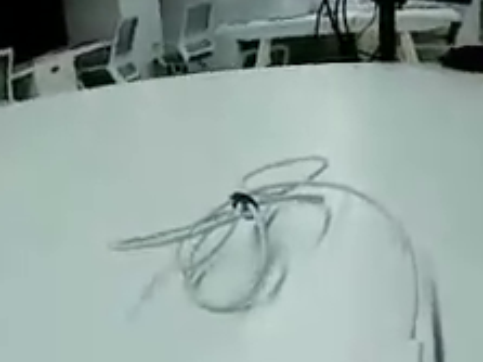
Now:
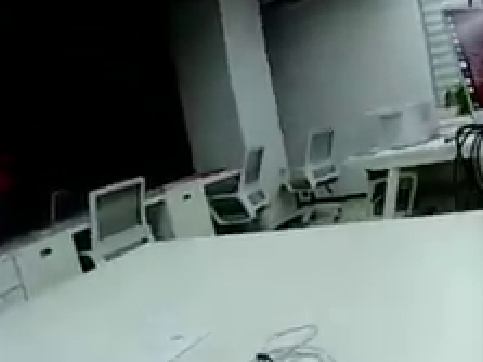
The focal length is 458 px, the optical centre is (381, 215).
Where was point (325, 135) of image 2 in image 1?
[203, 8]
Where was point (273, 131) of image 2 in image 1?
[152, 6]
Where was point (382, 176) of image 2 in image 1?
[253, 47]
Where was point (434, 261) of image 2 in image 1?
[281, 103]
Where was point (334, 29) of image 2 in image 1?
out of view
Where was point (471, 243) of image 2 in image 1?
[326, 90]
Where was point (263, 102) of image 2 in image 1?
out of view
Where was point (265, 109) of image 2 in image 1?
out of view
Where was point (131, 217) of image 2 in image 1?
out of view
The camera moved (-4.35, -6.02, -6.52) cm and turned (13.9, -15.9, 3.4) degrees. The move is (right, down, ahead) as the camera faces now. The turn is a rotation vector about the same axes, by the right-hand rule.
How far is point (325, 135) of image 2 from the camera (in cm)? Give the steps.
Same point in image 1: (203, 8)
Lens distortion: too large to triangulate
Estimated depth ≈ 440.1 cm
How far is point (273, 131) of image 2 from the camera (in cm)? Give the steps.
Same point in image 1: (152, 6)
Lens distortion: too large to triangulate
Estimated depth ≈ 434.8 cm
